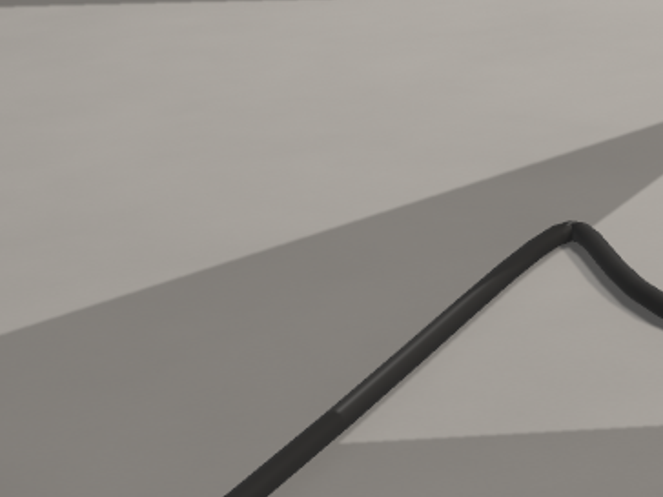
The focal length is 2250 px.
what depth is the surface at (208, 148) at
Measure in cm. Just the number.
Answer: 48.8
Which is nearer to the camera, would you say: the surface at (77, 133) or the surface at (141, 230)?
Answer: surface at (141, 230)
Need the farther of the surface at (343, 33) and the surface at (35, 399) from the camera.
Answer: surface at (343, 33)
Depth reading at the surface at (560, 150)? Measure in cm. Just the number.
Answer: 46.1
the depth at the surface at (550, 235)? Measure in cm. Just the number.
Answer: 39.5
